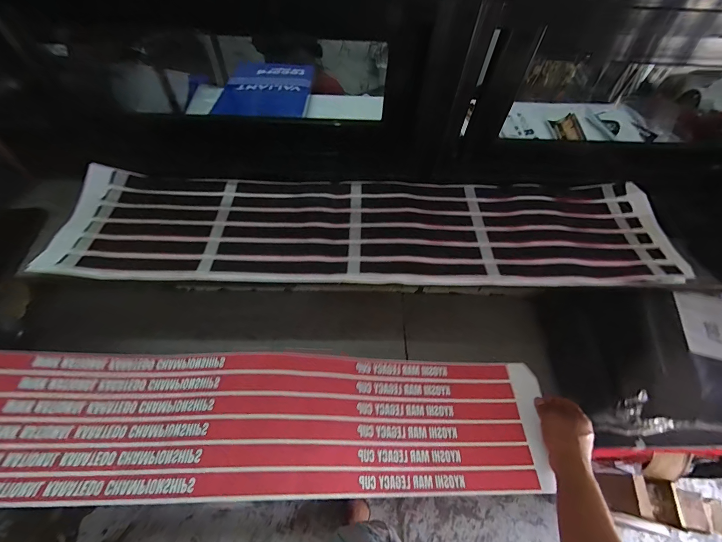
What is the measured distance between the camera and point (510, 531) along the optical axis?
1.187m

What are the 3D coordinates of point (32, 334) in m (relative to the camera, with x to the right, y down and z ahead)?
(-0.757, 0.146, 0.738)

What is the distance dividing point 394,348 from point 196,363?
1.308ft

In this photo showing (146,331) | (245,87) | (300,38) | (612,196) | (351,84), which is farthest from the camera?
(351,84)

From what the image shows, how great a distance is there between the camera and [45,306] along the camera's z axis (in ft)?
2.457

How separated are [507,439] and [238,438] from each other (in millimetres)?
446

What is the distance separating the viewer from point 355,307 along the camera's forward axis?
773 mm

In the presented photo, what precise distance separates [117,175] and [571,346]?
35.70 inches

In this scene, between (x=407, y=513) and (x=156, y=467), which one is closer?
(x=156, y=467)

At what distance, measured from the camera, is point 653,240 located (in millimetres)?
546

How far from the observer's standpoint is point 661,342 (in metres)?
0.491

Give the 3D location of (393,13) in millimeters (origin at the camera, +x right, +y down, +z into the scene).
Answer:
(42, -333, 415)

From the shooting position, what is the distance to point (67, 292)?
2.476ft

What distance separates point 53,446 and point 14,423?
0.251 ft

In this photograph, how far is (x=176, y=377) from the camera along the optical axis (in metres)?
0.537

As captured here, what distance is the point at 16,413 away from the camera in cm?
48.6

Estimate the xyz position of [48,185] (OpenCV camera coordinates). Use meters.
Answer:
(-0.553, -0.151, 0.569)

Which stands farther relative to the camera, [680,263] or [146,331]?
[146,331]

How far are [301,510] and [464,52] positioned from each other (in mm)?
1461

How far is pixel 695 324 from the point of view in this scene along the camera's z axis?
50.3cm

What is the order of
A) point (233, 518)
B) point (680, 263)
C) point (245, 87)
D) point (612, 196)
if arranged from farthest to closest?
point (233, 518) → point (245, 87) → point (612, 196) → point (680, 263)

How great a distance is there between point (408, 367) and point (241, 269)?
349mm
